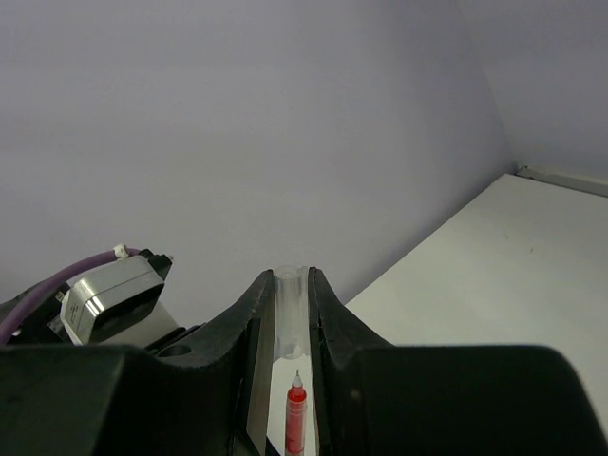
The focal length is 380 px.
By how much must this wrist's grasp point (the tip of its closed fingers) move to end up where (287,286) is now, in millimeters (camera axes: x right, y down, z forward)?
(-2, 3, 3)

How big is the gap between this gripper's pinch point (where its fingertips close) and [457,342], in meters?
0.453

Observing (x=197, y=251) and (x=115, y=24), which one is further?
(x=197, y=251)

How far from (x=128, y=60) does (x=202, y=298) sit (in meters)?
0.381

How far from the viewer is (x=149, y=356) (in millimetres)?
39

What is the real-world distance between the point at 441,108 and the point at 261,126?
1.061 ft

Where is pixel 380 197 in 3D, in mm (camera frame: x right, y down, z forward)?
(135, -61, 684)

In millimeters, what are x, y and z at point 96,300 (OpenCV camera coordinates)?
(-105, 35, 187)

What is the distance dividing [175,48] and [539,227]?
60.7cm

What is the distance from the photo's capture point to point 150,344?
23.0 cm

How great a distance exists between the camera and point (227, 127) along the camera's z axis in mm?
568

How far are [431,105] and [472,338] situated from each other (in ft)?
1.291

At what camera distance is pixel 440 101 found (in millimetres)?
657

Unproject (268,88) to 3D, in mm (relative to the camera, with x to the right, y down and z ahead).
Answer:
(-57, -215, 568)

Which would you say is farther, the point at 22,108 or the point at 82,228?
the point at 82,228

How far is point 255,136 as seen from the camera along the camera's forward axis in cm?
58.4

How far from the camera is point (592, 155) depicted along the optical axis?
57.0 cm

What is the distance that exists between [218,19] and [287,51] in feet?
0.345

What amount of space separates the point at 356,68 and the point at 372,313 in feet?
1.343

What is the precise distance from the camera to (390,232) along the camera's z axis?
2.343ft

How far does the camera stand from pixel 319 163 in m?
0.630

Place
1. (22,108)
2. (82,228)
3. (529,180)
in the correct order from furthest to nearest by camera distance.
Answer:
1. (529,180)
2. (82,228)
3. (22,108)

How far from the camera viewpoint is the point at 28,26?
0.450 m

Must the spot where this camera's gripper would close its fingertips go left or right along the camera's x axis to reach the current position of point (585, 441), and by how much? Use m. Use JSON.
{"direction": "right", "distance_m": 0.027}

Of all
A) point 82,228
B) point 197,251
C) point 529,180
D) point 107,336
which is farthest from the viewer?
point 529,180

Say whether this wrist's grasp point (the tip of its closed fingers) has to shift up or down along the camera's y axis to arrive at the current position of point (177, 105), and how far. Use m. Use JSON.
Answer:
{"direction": "up", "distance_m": 0.198}

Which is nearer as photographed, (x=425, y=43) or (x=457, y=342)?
(x=457, y=342)
